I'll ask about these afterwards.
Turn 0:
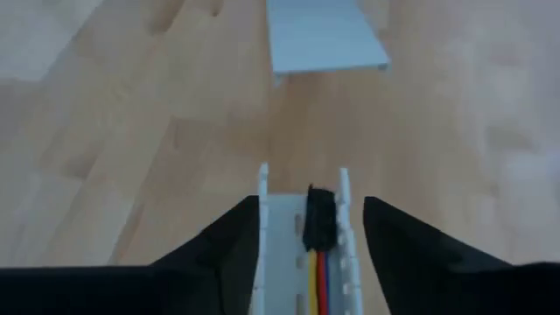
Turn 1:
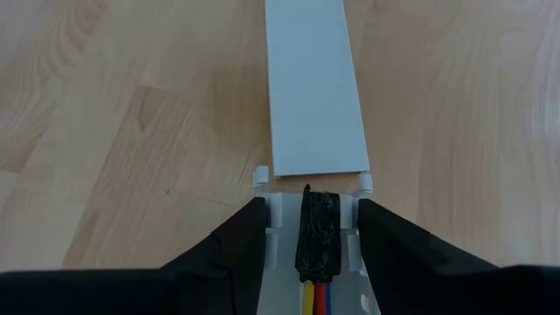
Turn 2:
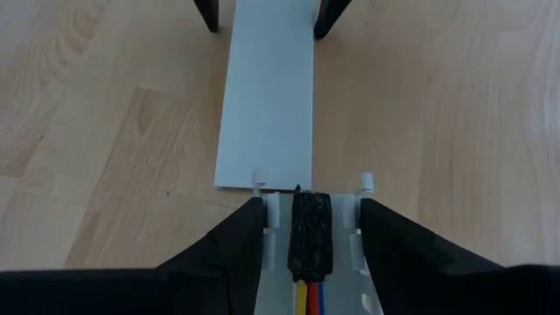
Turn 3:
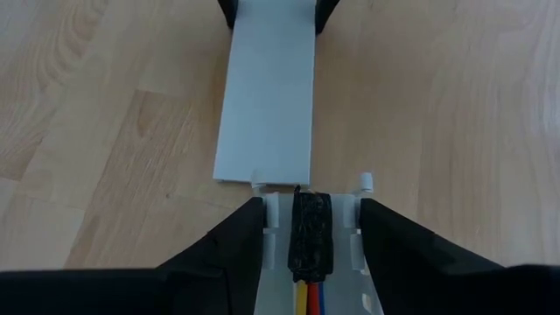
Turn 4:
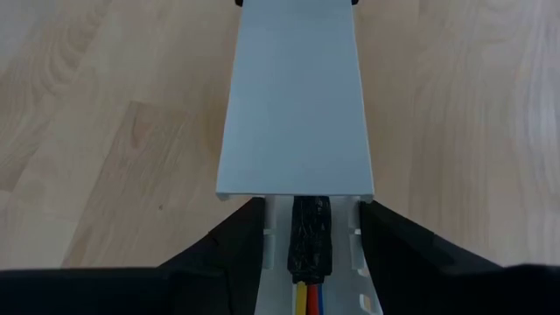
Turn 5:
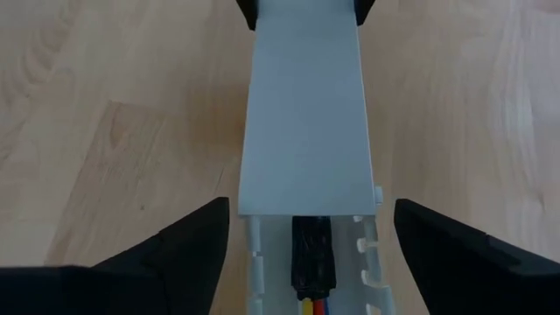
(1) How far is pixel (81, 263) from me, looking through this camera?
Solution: Somewhere near 5.6 inches.
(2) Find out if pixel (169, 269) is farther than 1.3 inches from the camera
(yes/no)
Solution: yes
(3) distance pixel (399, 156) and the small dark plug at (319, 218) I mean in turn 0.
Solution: Roughly 3.5 inches in a straight line.
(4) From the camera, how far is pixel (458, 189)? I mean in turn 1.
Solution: Pixel (458, 189) sits about 6.1 inches away.
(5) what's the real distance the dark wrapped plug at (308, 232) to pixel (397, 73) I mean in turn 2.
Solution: About 4.6 inches, straight-line.
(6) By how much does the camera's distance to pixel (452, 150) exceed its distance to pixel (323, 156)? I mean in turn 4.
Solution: 3.0 inches, approximately.
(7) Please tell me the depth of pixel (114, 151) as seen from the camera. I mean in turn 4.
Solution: Estimated at 6.4 inches.
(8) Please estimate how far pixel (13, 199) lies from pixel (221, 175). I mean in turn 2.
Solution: Straight line: 4.5 inches.
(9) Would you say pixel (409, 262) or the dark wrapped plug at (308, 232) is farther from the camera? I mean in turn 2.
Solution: The dark wrapped plug at (308, 232), I'd say.
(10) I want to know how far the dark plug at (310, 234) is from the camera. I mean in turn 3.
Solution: Maybe 4.3 inches.
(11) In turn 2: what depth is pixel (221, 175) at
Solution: 6.1 inches, roughly.
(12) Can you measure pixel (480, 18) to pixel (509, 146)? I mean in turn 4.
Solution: Estimated: 3.8 inches.
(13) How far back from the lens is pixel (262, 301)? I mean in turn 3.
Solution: I'd say 5.3 inches.
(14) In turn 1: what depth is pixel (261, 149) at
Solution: About 6.3 inches.
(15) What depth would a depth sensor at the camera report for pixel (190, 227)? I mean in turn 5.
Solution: 3.0 inches or so.
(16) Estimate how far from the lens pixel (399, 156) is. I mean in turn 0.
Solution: Maybe 8.9 inches.
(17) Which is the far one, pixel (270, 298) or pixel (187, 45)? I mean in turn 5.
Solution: Pixel (187, 45) lies farther out.
